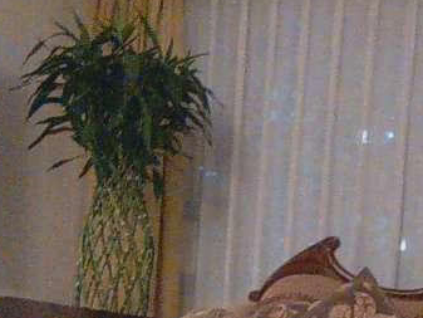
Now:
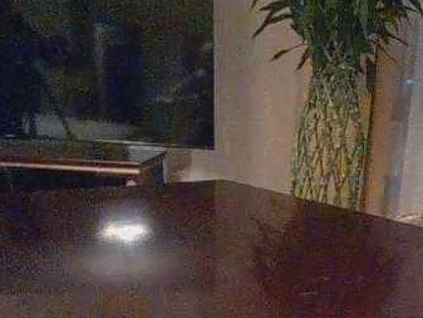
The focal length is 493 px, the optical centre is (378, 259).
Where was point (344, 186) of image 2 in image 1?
[135, 288]
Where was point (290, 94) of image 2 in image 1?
[73, 198]
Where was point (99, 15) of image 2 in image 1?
out of view
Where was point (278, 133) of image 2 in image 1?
[59, 238]
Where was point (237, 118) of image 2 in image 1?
[9, 224]
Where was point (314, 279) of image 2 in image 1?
out of view
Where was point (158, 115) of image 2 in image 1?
out of view
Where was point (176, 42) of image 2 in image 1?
out of view
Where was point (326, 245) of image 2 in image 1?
out of view
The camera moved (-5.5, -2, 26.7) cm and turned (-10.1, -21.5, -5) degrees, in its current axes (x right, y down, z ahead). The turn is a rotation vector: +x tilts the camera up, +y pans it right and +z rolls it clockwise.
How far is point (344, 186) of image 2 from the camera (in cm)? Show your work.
Same point in image 1: (135, 288)
Lens distortion: small
With the camera's turn undone = (135, 288) rotated by (10.1, 21.5, 5) degrees = (339, 190)
Disparity in x = 339 - 344 = -5 px, too small to triangulate
Estimated depth ≈ 214.6 cm
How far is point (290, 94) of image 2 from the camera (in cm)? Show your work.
Same point in image 1: (73, 198)
Lens distortion: too large to triangulate
Estimated depth ≈ 291.9 cm
